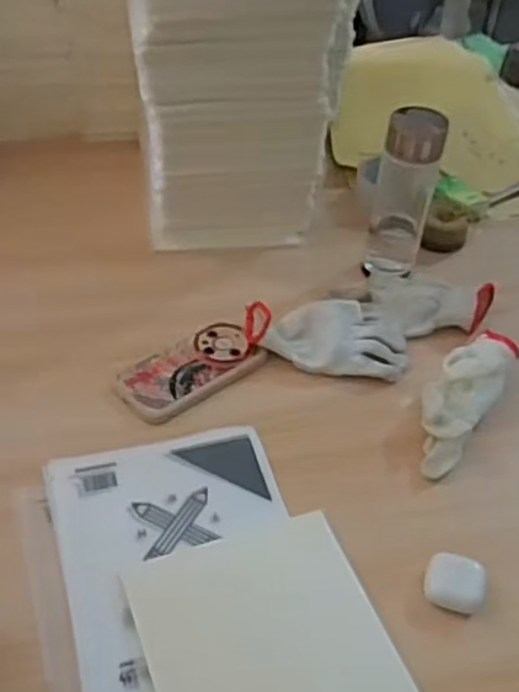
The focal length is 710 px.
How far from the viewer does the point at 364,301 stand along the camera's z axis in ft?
2.704

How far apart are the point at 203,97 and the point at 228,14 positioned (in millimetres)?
85

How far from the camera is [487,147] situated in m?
1.069

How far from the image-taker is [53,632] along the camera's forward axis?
526mm

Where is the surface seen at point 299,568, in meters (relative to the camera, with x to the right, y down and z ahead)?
(0.034, 0.187, 0.573)

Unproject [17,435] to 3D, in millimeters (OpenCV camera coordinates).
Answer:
(-227, 85, 658)

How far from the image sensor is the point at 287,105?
803mm

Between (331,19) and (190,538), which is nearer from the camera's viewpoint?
(190,538)

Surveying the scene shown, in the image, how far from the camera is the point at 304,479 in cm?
65.3

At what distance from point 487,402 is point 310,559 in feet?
0.841

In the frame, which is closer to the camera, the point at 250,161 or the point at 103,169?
the point at 250,161

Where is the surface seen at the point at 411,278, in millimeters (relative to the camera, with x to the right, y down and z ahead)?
(178, -74, 857)

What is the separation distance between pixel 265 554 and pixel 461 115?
79.4 cm

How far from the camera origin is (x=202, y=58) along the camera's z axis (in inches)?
29.74

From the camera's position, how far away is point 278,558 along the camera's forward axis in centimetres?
58.1

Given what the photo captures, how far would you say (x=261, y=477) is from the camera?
2.126 feet

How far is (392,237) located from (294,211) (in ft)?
0.417

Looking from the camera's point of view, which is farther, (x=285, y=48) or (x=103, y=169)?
(x=103, y=169)

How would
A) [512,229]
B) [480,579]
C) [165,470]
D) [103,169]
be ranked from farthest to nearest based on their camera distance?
[103,169]
[512,229]
[165,470]
[480,579]

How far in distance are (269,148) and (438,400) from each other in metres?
0.350

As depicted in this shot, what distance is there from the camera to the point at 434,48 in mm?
1209

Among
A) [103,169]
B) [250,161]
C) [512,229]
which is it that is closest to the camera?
[250,161]

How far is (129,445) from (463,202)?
538 millimetres
